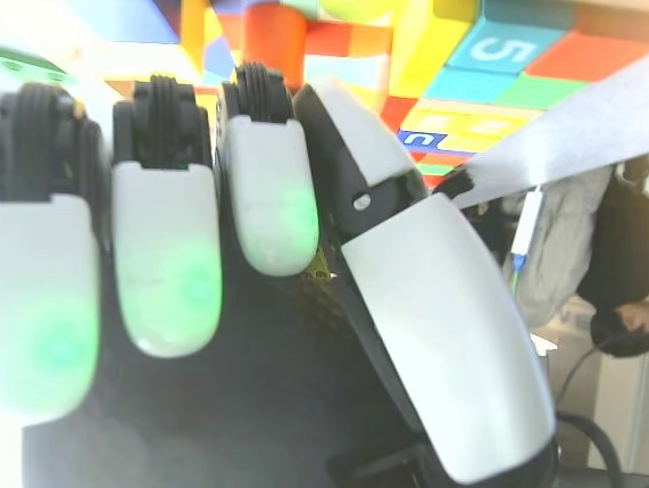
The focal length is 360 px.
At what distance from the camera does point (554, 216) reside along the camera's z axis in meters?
1.301

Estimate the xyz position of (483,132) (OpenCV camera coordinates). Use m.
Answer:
(0.091, -0.063, 0.211)

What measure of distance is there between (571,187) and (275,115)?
1.486m

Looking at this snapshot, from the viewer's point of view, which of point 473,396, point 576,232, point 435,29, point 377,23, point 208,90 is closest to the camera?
point 473,396

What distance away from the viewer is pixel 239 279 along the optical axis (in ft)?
0.230

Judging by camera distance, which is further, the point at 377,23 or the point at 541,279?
the point at 541,279

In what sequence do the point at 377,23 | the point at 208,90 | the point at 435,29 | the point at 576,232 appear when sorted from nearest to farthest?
the point at 435,29 → the point at 377,23 → the point at 208,90 → the point at 576,232

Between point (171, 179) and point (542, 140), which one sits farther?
point (542, 140)

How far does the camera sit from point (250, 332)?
69 millimetres

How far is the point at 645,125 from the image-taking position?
27.0cm

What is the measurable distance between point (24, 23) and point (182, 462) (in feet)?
0.507

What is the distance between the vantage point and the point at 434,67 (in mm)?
143

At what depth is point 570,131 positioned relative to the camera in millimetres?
298

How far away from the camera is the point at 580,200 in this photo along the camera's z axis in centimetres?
125.7

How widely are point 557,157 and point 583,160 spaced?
0.031m

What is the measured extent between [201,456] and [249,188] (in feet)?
0.164

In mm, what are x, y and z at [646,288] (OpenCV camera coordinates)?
(1181, 159, 1291)

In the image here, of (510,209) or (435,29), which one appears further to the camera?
(510,209)

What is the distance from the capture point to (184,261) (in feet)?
0.195

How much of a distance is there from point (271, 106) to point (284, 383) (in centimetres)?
5.5

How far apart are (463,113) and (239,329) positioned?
0.167 meters

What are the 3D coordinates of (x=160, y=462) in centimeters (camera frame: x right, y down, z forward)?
(-3.0, 3.9, 6.1)

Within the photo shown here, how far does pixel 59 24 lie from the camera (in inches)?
4.84
